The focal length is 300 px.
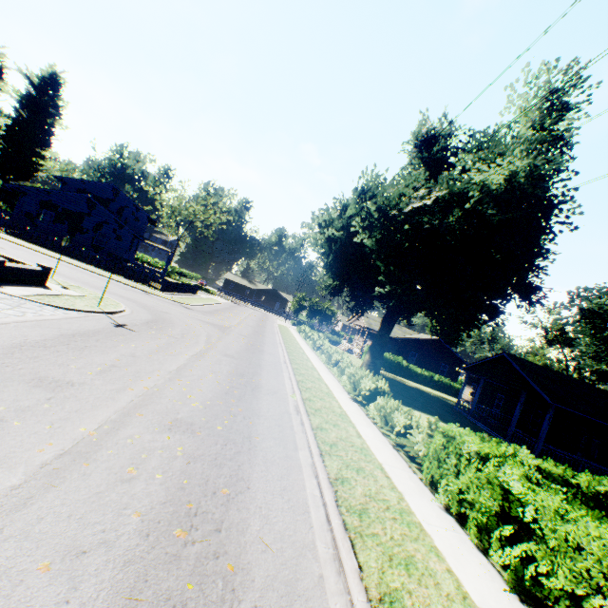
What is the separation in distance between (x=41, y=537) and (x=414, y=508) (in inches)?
257

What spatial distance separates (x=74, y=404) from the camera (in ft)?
19.0

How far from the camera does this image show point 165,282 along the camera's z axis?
29.8m

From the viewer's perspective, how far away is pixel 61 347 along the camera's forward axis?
8094 mm

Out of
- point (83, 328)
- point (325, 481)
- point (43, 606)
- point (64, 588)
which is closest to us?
point (43, 606)

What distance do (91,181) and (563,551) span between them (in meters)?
52.1

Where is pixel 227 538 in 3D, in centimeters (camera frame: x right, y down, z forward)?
(-104, 317, 412)

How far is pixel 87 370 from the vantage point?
24.3ft

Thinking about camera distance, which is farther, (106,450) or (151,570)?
(106,450)

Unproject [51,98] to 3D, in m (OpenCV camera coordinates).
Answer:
(-41.35, -33.72, 49.84)

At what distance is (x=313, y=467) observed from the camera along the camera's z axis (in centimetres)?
695

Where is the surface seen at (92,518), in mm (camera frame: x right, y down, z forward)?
(-2534, 2568, 3645)

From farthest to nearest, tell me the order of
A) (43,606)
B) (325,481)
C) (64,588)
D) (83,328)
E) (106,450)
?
(83,328), (325,481), (106,450), (64,588), (43,606)

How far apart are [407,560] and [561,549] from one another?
234cm

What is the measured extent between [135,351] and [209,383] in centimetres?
275

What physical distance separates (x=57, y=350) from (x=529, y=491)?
36.2 ft

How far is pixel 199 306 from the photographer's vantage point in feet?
100

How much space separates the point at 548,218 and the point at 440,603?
20.6 m

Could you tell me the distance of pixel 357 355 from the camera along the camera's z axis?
42.2 meters

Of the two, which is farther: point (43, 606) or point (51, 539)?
point (51, 539)

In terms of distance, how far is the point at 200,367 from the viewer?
11.1m

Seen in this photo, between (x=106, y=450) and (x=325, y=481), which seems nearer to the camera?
(x=106, y=450)

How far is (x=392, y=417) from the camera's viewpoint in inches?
449
